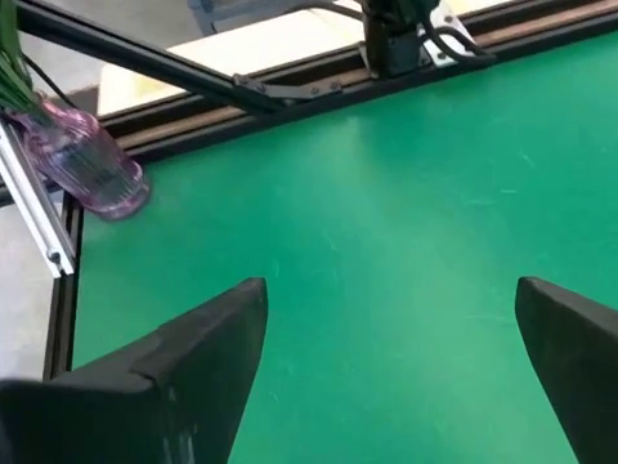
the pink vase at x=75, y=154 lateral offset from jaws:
left 24.7 cm
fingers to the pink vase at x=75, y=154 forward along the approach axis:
26.0 cm
